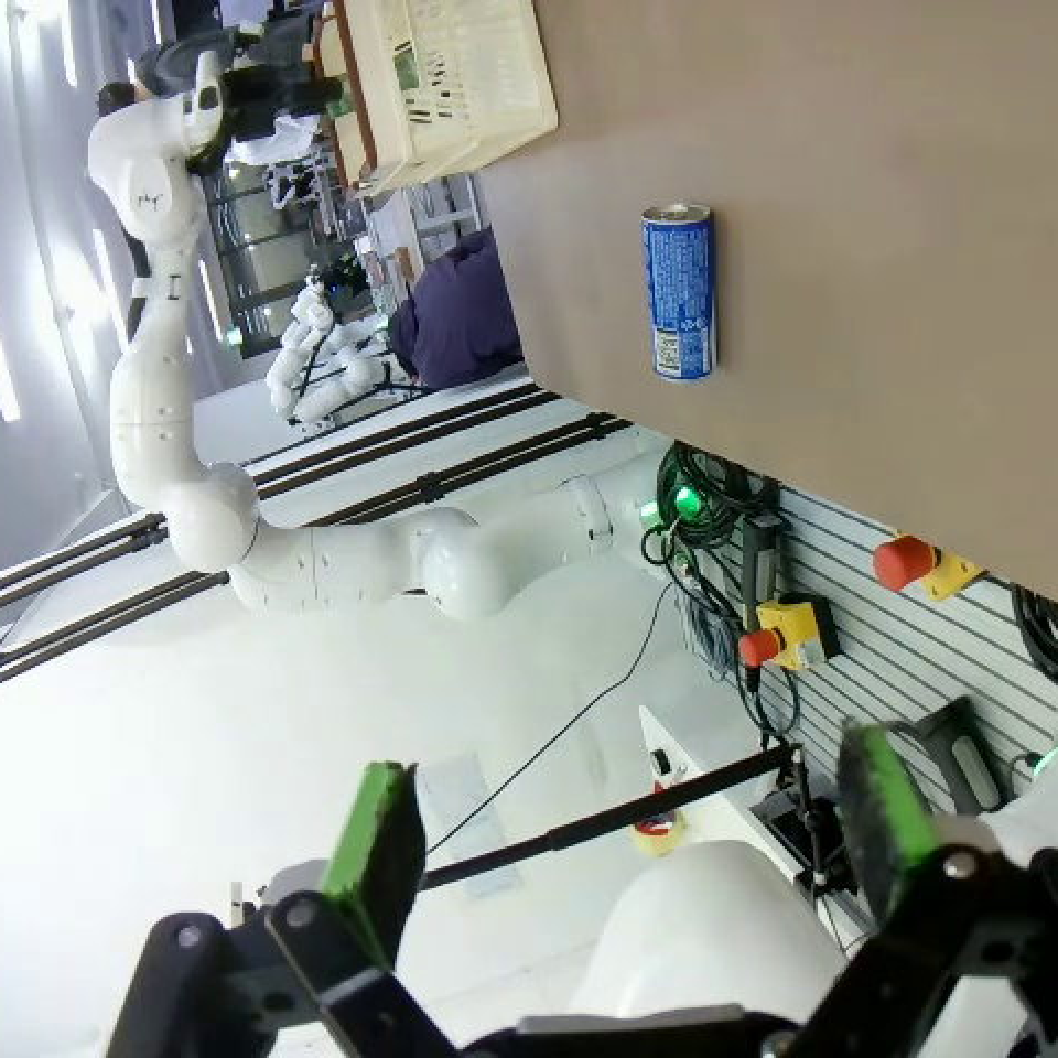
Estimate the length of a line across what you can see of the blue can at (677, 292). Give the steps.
True span ≈ 4.9 cm
Opposite edges: (648, 293), (712, 291)
Span in pixels = √((712 − 648)² + (293 − 291)²) = 64 px
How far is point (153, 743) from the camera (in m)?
1.54
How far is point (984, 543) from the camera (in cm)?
42.4
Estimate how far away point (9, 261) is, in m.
2.75
